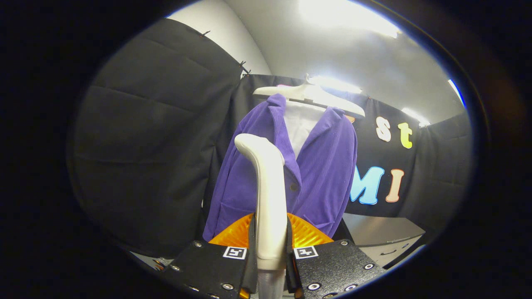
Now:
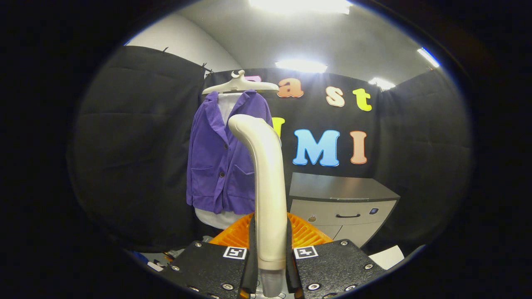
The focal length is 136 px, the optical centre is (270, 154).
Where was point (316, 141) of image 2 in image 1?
[361, 177]
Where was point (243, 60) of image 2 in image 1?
[277, 67]
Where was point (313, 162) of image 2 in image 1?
[353, 199]
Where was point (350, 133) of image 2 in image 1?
[392, 170]
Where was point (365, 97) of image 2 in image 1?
[408, 133]
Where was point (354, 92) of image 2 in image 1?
[399, 126]
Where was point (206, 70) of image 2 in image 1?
[243, 70]
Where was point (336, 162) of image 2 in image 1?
[374, 201]
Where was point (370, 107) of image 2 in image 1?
[410, 144]
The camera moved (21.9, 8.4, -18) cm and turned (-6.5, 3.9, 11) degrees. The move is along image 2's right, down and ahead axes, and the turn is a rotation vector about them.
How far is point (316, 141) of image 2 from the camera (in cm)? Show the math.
Same point in image 1: (361, 177)
Lens distortion: too large to triangulate
Depth ≈ 98.4 cm
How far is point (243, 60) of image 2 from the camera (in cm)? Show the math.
Same point in image 1: (277, 67)
Lens distortion: too large to triangulate
Depth ≈ 275.2 cm
